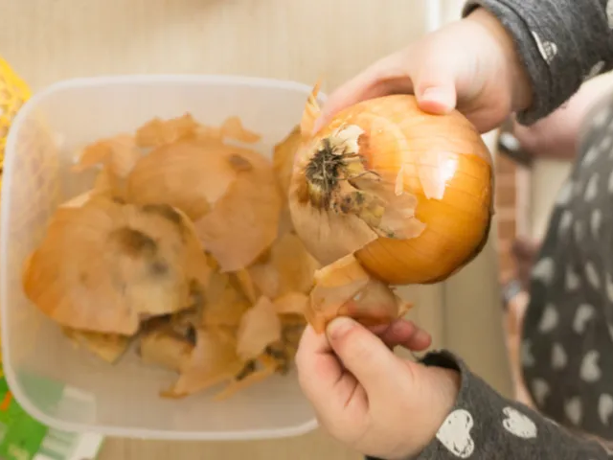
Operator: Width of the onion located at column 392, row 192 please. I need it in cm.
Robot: 7.8
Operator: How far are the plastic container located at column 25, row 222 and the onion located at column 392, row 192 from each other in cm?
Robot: 20.2
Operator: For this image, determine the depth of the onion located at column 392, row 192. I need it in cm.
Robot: 38.7
